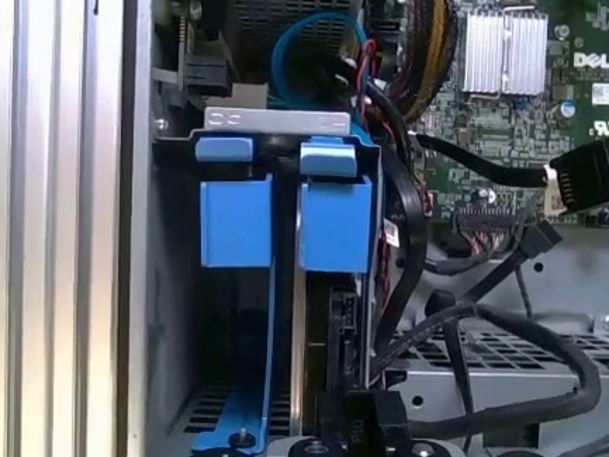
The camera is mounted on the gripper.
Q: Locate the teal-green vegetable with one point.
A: The camera can't see the teal-green vegetable from here.
